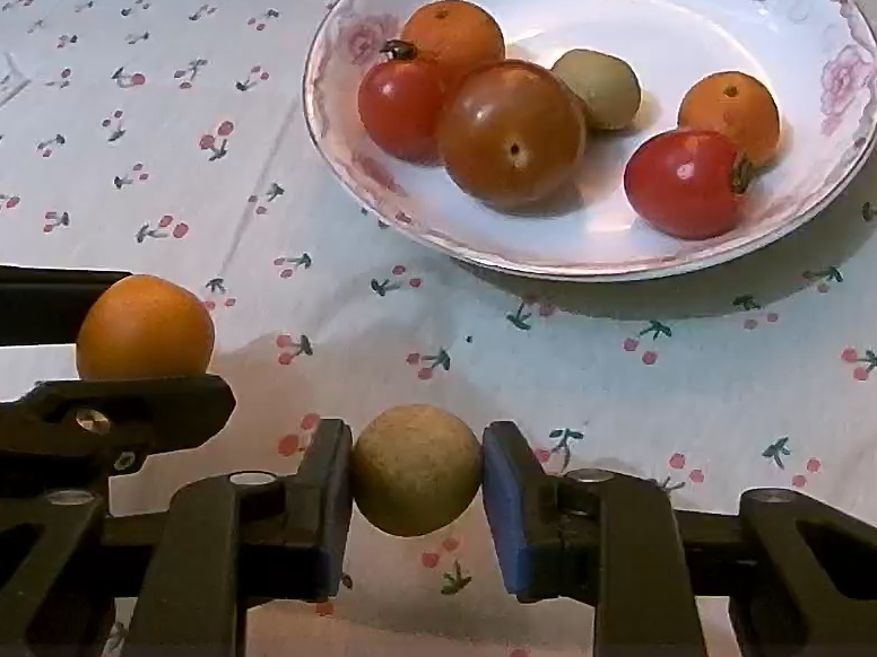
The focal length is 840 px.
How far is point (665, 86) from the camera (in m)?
0.27
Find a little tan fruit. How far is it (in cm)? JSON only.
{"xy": [417, 483], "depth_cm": 13.1}
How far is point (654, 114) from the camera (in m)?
0.26
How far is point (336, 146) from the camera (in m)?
0.24
